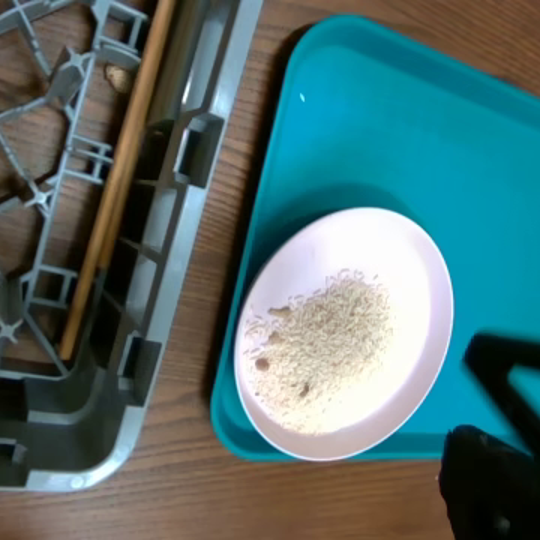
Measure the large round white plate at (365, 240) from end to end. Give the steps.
Actual span ≈ 18.6 cm
Opposite edges: (302, 457), (384, 210)
Span in pixels = sqrt((384 - 302)^2 + (457 - 210)^2) = 260 px
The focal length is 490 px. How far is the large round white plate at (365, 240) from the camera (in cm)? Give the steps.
Distance = focal length * actual span / span in pixels = 490 * 18.6 / 260 = 35.1 cm
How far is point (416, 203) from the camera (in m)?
0.370
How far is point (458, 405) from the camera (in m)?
0.431
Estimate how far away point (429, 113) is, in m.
0.359
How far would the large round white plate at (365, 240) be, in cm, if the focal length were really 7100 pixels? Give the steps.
Distance = focal length * actual span / span in pixels = 7100 * 18.6 / 260 = 507.9 cm
